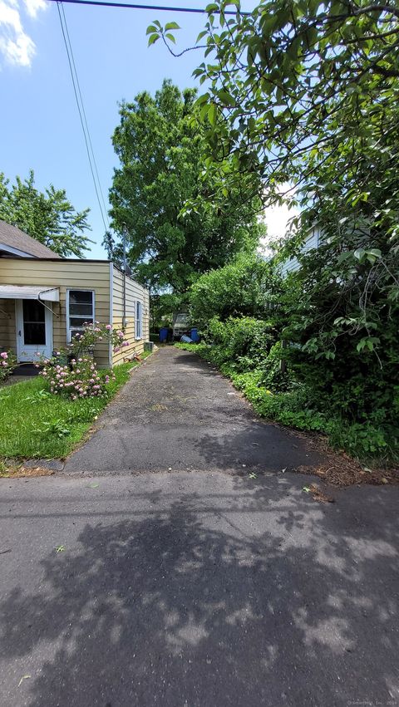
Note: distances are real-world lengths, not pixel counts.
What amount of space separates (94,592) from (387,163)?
4456 millimetres

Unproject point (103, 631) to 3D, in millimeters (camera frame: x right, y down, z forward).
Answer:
(-492, 1428, 1491)

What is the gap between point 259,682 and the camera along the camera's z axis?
1.29 m

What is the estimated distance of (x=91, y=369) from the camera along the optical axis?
5703 millimetres

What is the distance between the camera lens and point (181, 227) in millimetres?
20250

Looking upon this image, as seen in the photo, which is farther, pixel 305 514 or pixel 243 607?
pixel 305 514

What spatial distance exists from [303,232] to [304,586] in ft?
12.8

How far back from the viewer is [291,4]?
5.07 ft

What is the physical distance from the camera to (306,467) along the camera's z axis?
3199 millimetres

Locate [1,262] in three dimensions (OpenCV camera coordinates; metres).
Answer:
(-5.01, -2.31, 7.35)

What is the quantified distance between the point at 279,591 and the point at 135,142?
80.5 ft

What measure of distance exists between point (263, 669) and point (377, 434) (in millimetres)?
2798

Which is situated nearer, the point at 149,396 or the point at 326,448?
the point at 326,448

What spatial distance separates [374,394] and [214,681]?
3285 millimetres

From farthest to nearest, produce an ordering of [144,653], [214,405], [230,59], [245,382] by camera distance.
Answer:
1. [245,382]
2. [214,405]
3. [230,59]
4. [144,653]

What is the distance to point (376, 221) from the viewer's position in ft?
9.73

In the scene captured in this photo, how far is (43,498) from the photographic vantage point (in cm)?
263

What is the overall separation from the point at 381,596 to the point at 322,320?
2.92 m

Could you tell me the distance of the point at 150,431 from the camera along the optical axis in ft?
13.8

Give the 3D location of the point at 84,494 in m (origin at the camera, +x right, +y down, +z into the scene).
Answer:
(-1.07, 1.31, 2.70)

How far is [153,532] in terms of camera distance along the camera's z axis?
2217 mm

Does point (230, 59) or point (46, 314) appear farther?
point (46, 314)

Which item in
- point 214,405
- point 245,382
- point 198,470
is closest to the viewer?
point 198,470
